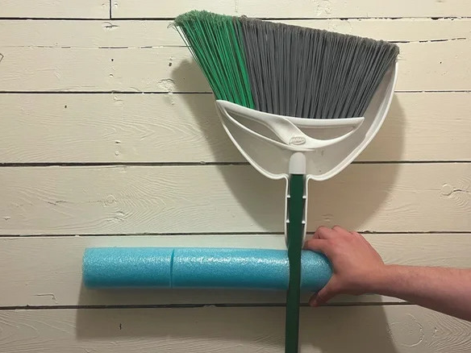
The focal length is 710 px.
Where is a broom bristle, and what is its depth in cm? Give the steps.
Pixel: (286, 64)
Endpoints: (188, 45), (378, 82)
Apparent span = sqrt((378 - 188)^2 + (82 - 45)^2) = 194 px
Physical span: about 30.0 cm
Distance = focal length * physical span / apparent span = 710 * 30.0 / 194 = 109.8 cm
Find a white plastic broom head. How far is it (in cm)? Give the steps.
Pixel: (305, 137)
Endpoints: (235, 145), (381, 124)
Apparent span = sqrt((381 - 235)^2 + (145 - 124)^2) = 148 px
Physical span: about 23.2 cm
Distance = focal length * physical span / apparent span = 710 * 23.2 / 148 = 111.3 cm
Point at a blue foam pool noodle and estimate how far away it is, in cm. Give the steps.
Pixel: (199, 267)
Endpoints: (83, 267), (330, 269)
Apparent span = sqrt((330 - 83)^2 + (269 - 267)^2) = 247 px
Physical span: about 38.4 cm
Distance = focal length * physical span / apparent span = 710 * 38.4 / 247 = 110.4 cm
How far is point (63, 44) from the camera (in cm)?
116.1
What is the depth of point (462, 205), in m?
1.189
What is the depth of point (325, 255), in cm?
111.0
